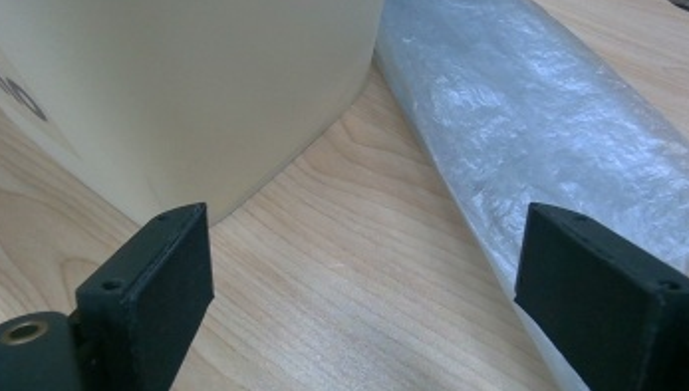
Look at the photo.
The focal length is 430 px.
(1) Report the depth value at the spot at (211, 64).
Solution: 99 millimeters.
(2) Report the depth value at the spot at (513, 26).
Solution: 222 millimeters.
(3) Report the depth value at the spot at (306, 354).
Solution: 142 millimeters.
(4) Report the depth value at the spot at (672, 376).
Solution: 68 millimeters.
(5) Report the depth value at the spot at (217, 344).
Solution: 141 millimeters.
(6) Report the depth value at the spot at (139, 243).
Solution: 78 millimeters.
